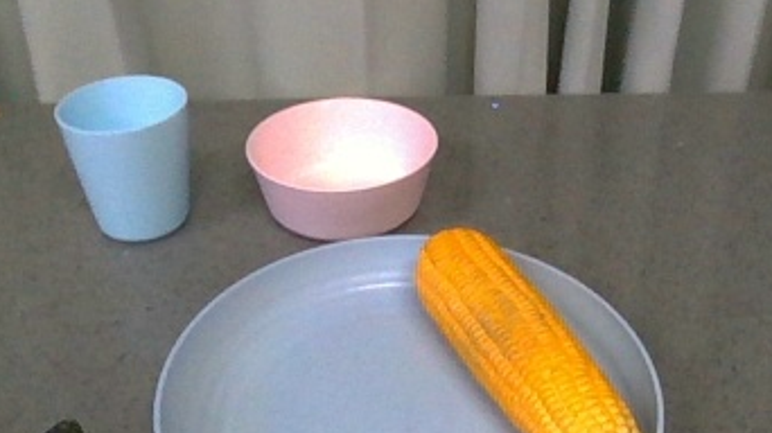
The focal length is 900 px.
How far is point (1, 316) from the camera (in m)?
0.497
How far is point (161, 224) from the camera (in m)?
0.553
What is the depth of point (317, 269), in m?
0.487
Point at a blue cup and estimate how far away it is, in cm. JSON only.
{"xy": [125, 156], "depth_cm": 51.2}
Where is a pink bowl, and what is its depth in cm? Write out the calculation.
Location: (344, 161)
Endpoints: (251, 169), (430, 169)
Span in pixels = 430 − 251 = 179 px
Actual span ≈ 11.2 cm
Distance from the camera = focal length × actual span / span in pixels = 900 × 11.2 / 179 = 56.3 cm
